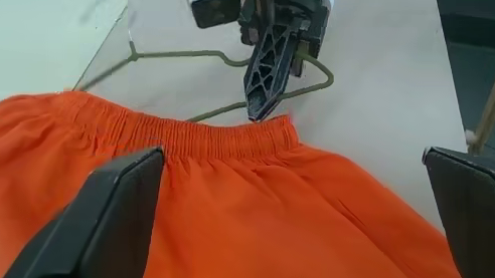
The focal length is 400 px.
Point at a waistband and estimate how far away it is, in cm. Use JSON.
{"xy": [128, 129], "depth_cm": 34.8}
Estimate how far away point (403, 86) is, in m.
0.363
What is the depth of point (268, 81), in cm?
30.9
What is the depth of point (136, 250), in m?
0.081
